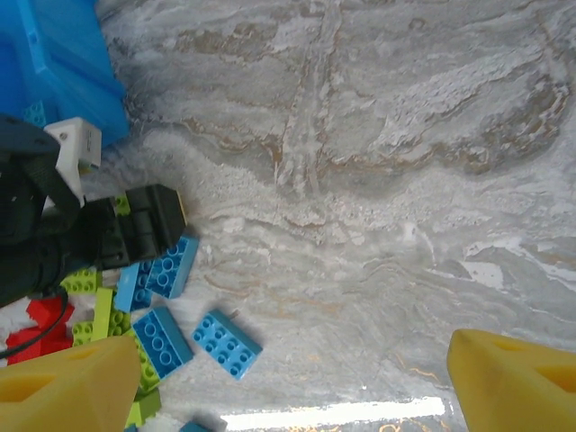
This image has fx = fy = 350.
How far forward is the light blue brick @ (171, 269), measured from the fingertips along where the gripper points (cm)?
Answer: 22.6
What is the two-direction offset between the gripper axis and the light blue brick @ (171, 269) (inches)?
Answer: left: 4.6, then down: 5.0
